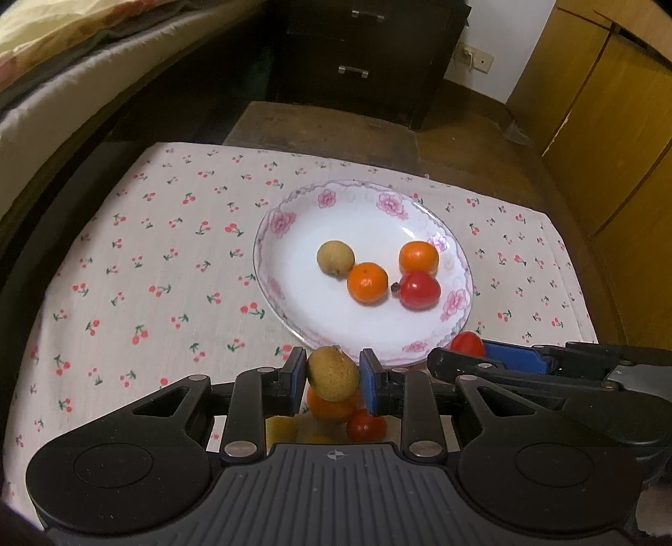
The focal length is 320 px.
In reality, the small orange mandarin at column 367, row 279 is 32 mm wide.
The distance from the camera to the small orange mandarin at column 367, row 279 comes out to 240 mm.
The z-distance from the camera to the round tomato at column 362, row 429 is 185 mm.
The yellowish fruit at column 332, row 370 is at a depth of 144 mm.
